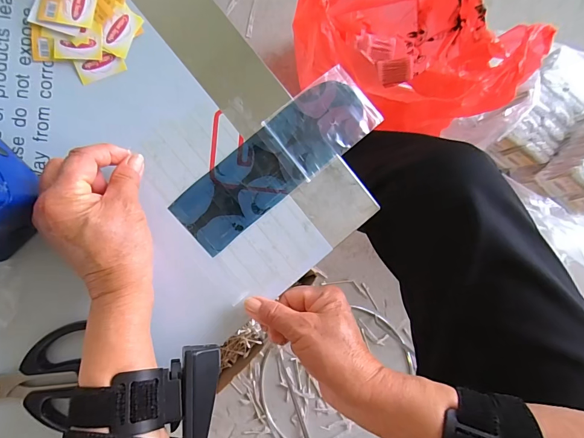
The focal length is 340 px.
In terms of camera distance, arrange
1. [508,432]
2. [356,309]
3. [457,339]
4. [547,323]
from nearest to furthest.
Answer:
[508,432] < [547,323] < [457,339] < [356,309]

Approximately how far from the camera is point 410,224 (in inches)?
13.24

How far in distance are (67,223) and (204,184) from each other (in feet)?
0.379

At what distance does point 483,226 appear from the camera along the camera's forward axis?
28.8 centimetres

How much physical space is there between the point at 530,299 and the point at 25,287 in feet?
1.321

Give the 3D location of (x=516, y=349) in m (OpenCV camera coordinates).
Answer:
(0.168, 0.099, 0.274)

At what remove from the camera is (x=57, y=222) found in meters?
0.209

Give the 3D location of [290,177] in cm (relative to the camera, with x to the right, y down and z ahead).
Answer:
(-0.2, -3.7, 30.9)

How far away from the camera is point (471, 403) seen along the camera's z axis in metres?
0.233

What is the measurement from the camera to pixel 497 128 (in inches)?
22.16

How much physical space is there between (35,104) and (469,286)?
1.286 feet

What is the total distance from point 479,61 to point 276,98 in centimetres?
46.4

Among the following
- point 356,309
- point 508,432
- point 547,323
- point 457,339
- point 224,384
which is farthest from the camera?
point 356,309

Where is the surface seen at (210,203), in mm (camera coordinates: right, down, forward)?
(-73, -14, 297)

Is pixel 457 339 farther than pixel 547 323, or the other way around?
pixel 457 339

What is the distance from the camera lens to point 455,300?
0.982ft

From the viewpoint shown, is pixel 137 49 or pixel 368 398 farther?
pixel 137 49

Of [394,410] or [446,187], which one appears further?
[446,187]

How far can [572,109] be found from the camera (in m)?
0.709

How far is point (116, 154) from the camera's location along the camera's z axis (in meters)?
0.258

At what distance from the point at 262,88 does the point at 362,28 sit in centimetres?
57.3

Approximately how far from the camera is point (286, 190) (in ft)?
1.014

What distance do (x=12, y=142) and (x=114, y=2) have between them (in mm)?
146
